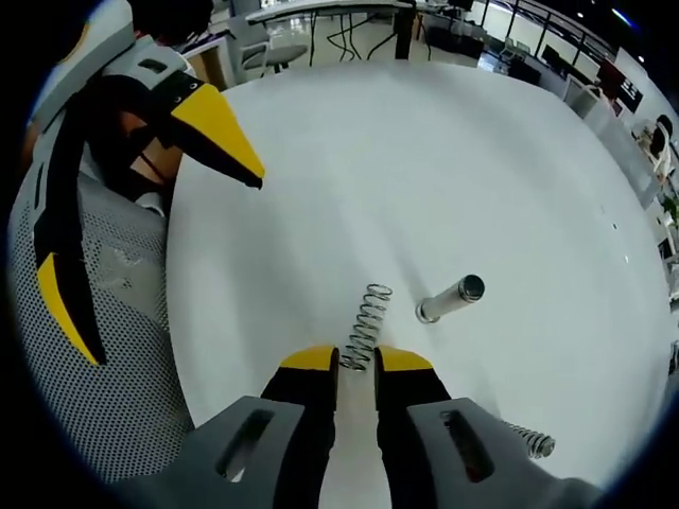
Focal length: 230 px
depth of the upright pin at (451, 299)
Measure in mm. 89 mm
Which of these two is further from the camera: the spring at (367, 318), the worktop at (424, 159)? the worktop
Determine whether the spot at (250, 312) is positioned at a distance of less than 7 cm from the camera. no
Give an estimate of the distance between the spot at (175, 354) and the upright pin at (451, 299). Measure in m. 0.179 m
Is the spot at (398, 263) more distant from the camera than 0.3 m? no
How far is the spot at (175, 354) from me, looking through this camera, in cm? 11.3 cm
